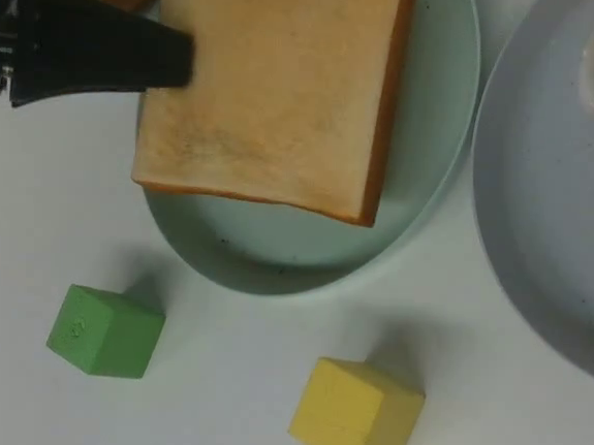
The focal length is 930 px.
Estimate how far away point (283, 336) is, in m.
0.43
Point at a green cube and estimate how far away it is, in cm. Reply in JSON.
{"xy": [108, 327], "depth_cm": 44.5}
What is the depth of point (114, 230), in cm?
49.9
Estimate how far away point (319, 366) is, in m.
0.38
